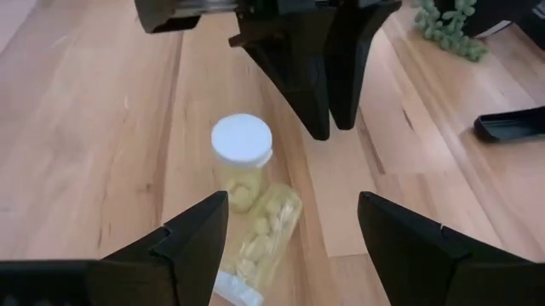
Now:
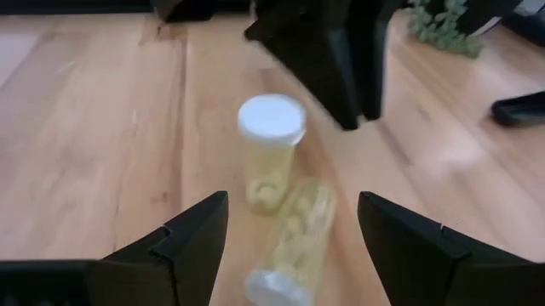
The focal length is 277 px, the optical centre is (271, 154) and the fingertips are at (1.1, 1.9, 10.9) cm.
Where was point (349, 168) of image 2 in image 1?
[322, 171]
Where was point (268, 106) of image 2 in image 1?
[240, 126]
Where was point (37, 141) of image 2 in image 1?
[33, 120]
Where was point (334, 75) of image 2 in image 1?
[308, 92]
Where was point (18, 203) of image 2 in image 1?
[15, 182]
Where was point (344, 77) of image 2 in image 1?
[317, 96]
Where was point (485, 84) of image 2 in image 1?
[479, 92]
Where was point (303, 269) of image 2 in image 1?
[262, 268]
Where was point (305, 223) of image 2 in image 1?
[270, 225]
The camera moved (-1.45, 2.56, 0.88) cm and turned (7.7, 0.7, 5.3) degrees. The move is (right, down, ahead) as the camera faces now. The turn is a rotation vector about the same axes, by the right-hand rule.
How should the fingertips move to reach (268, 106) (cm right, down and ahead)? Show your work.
In image 1: (240, 126)
Lens distortion: small
Without the rotation = (240, 126) rotated by (-7.7, -0.7, -5.3) degrees = (236, 166)
Parallax in y = 166 - 106 = 60 px
Pixels from centre = 166 - 154 = 12 px
Depth = (focal length × move down - pixels from centre × move ahead) / parallax = (277 × 2.56 - 12 × 0.88) / 60 = (709.12 - 10.56) / 60 = 698.56 / 60 = 11.6 cm
Right of the camera = (x - centre x) × depth / focal length = (268 - 271) × 11.6 / 277 = -0.1 cm
Down from the camera = (y - centre y) × depth / focal length = (106 - 154) × 11.6 / 277 = -2.0 cm
Offset = (right, down, depth) - fingertips = (-0.1, -2.0, 11.6) - (1.1, 1.9, 10.9) = (-1.2, -3.9, 0.7) cm
Would closing now pinch that exact spot? no
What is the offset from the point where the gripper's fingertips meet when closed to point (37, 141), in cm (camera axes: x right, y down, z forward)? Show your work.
In image 1: (33, 120)
Lens distortion: small
Without the rotation = (33, 120) rotated by (-7.7, -0.7, -5.3) degrees = (27, 180)
Parallax in y = 180 - 141 = 39 px
Pixels from centre = 180 - 154 = 26 px
Depth = (focal length × move down - pixels from centre × move ahead) / parallax = (277 × 2.56 - 26 × 0.88) / 39 = (709.12 - 22.88) / 39 = 686.24 / 39 = 17.6 cm
Right of the camera ≈ -15.0 cm
Down from the camera ≈ -0.9 cm
Offset = (right, down, depth) - fingertips = (-15.0, -0.9, 17.6) - (1.1, 1.9, 10.9) = (-16.1, -2.8, 6.7) cm
Would closing now pinch that exact spot? no
